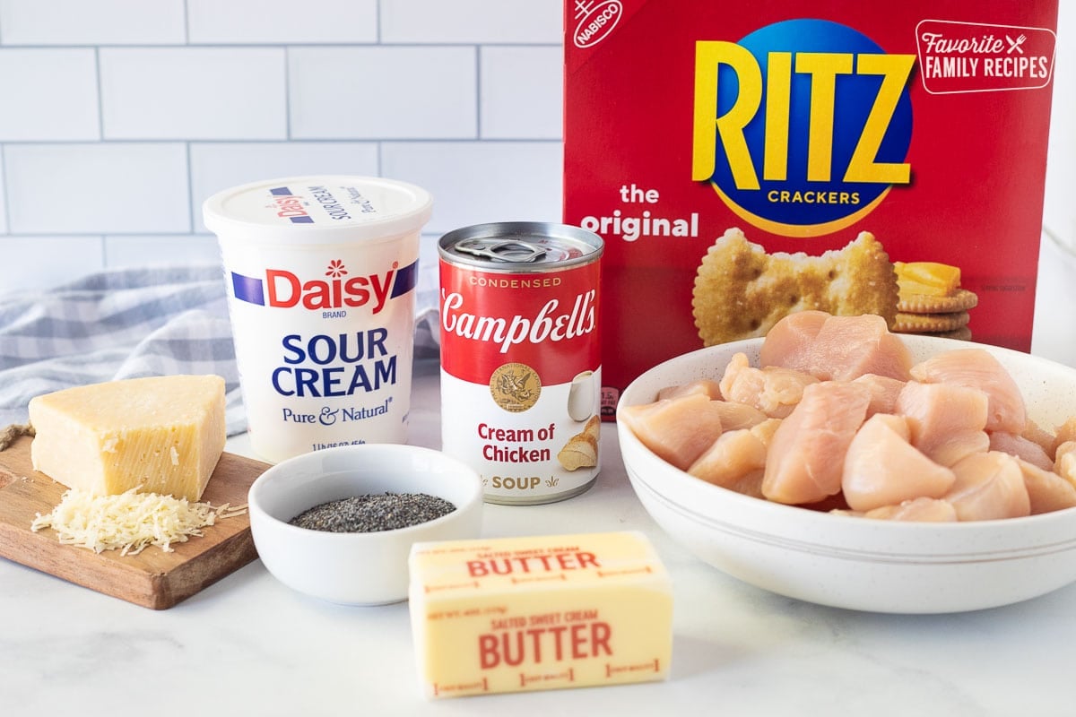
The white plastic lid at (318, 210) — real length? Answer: 98 millimeters
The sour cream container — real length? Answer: 113 millimeters
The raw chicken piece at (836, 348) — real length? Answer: 60 millimeters
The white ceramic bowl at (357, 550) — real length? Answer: 87 millimeters
